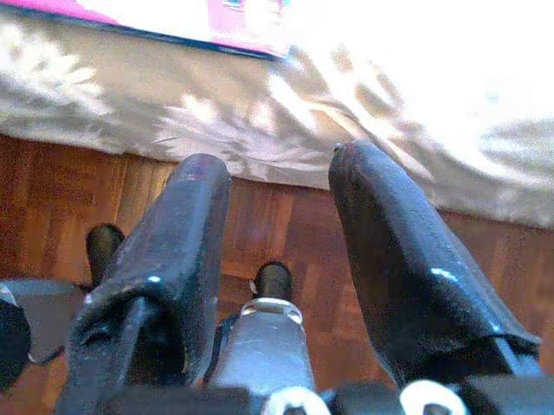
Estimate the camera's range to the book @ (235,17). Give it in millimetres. 251 millimetres.
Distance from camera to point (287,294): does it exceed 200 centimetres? No.
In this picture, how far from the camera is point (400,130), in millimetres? 288 millimetres.
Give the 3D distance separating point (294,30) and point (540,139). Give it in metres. 0.23 metres.
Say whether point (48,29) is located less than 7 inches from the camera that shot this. No.
